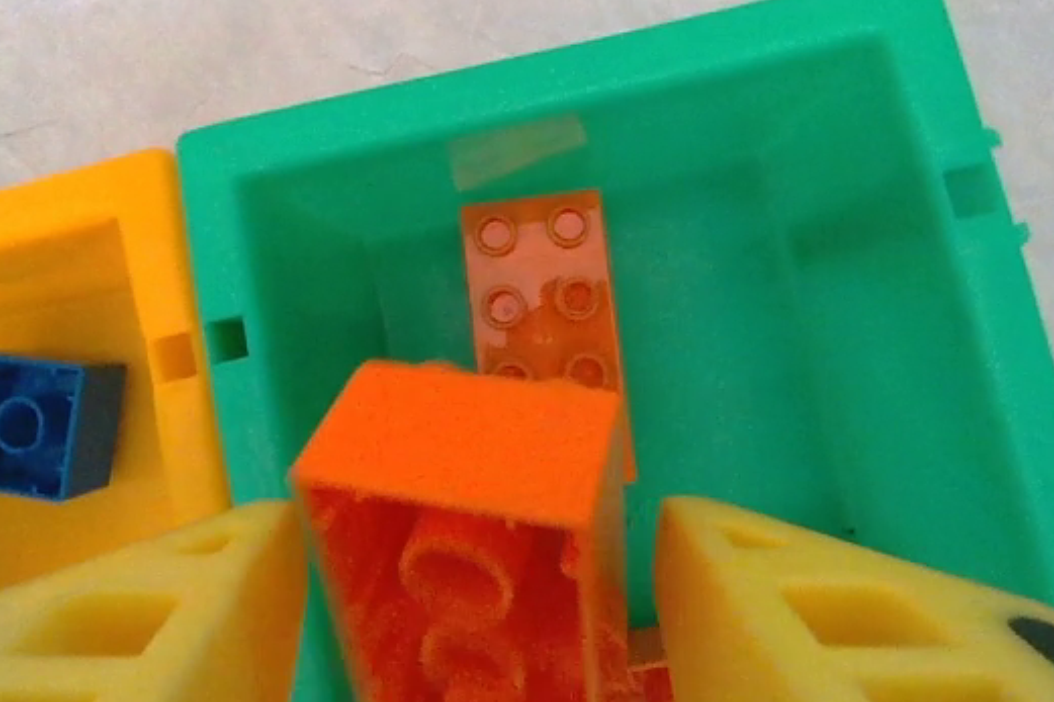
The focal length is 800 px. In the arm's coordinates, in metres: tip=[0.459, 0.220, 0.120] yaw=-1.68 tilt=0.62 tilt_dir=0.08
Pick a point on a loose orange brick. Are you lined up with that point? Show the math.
Loose orange brick: pixel (458, 462)
Where the gripper would land if it went straight down: (476, 541)
Gap right in the image ≈ -0.001 m
Gap up in the image ≈ 0.010 m
Image right, in the arm's axes = (cos(yaw), sin(yaw)) = (cos(-1.68), sin(-1.68)) = (-0.109, -0.994)
Image up, in the arm's axes = (-sin(yaw), cos(yaw)) = (0.994, -0.109)
Move = gap right × image right + gap up × image up = -0.001 × (-0.109, -0.994) + 0.010 × (0.994, -0.109) = (0.010, 0.000) m
Goal = tip + move = (0.459, 0.220) + (0.010, 0.000) = (0.469, 0.220) m
Length of the move = √(0.010² + 0.000²) = 0.010 m
Lined up (within 0.02 m)? 0.010 < 0.02, so yes
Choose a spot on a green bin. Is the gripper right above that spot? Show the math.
Green bin: pixel (798, 108)
Where the gripper would land if it went straight down: (476, 541)
Gap right in the image ≈ 0.053 m
Gap up in the image ≈ 0.066 m
Image right, in the arm's axes = (cos(yaw), sin(yaw)) = (cos(-1.68), sin(-1.68)) = (-0.109, -0.994)
Image up, in the arm's axes = (-sin(yaw), cos(yaw)) = (0.994, -0.109)
Move = gap right × image right + gap up × image up = 0.053 × (-0.109, -0.994) + 0.066 × (0.994, -0.109) = (0.060, -0.060) m
Goal = tip + move = (0.459, 0.220) + (0.060, -0.060) = (0.519, 0.160) m
Length of the move = √(0.060² + (-0.060)²) = 0.085 m
Lined up (within 0.02 m)? 0.085 ≥ 0.02, so no
